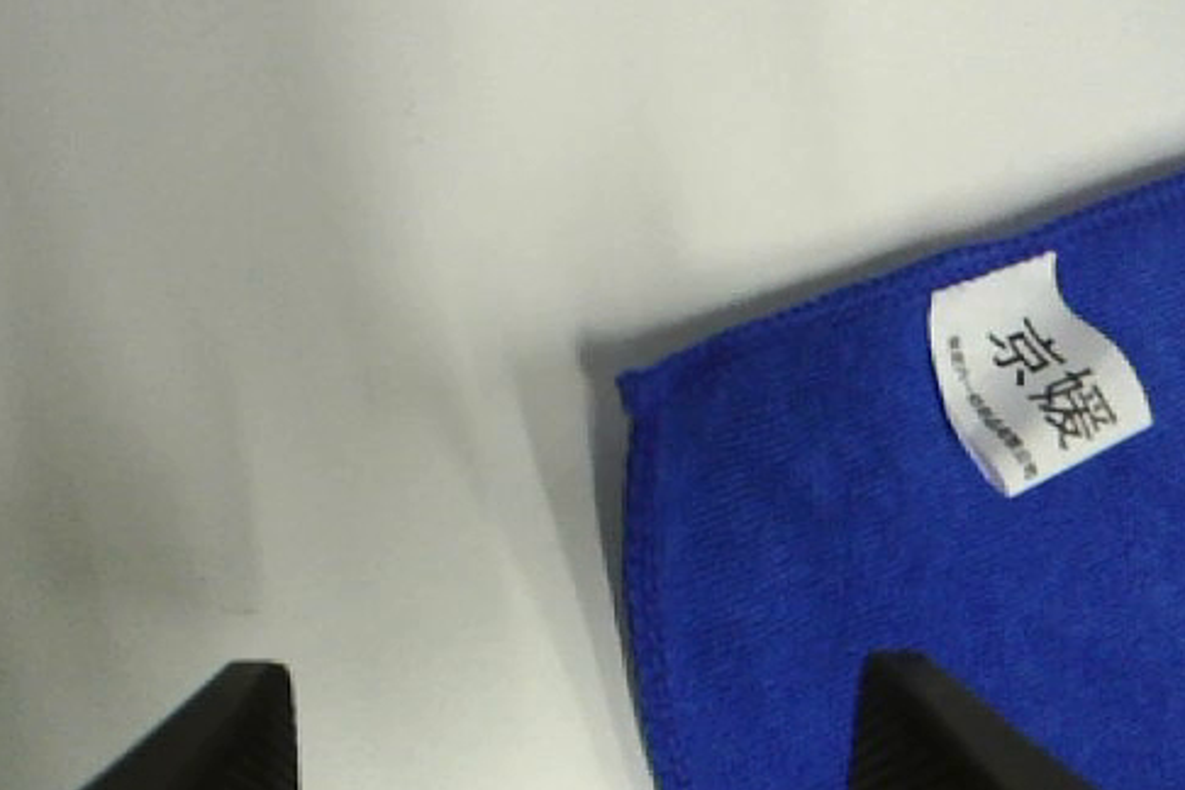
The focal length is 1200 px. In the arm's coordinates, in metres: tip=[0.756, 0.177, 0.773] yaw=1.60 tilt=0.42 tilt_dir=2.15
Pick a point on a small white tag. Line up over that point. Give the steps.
Small white tag: at (1039, 391)
Where the gripper would land: (454, 626)
Gap right in the image: about 0.085 m
Gap up in the image: about 0.031 m
Image right, in the arm's axes = (cos(yaw), sin(yaw)) = (cos(1.60), sin(1.60)) = (-0.029, 1.000)
Image up, in the arm's axes = (-sin(yaw), cos(yaw)) = (-1.000, -0.029)
Move = gap right * image right + gap up * image up = 0.085 * (-0.029, 1.000) + 0.031 * (-1.000, -0.029) = (-0.033, 0.084) m
Goal = tip + move = (0.756, 0.177) + (-0.033, 0.084) = (0.723, 0.261) m
Distance to move = sqrt((-0.033)^2 + 0.084^2) = 0.090 m
Lined up before moving (within 0.02 m)? 0.090 >= 0.02, so no
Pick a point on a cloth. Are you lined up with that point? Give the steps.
Cloth: at (1152, 610)
Where the gripper would land: (454, 626)
Gap right in the image: about 0.119 m
Gap up in the image: about -0.007 m
Image right, in the arm's axes = (cos(yaw), sin(yaw)) = (cos(1.60), sin(1.60)) = (-0.029, 1.000)
Image up, in the arm's axes = (-sin(yaw), cos(yaw)) = (-1.000, -0.029)
Move = gap right * image right + gap up * image up = 0.119 * (-0.029, 1.000) + (-0.007) * (-1.000, -0.029) = (0.004, 0.119) m
Goal = tip + move = (0.756, 0.177) + (0.004, 0.119) = (0.760, 0.296) m
Distance to move = sqrt(0.004^2 + 0.119^2) = 0.119 m
Lined up (within 0.02 m)? 0.119 >= 0.02, so no
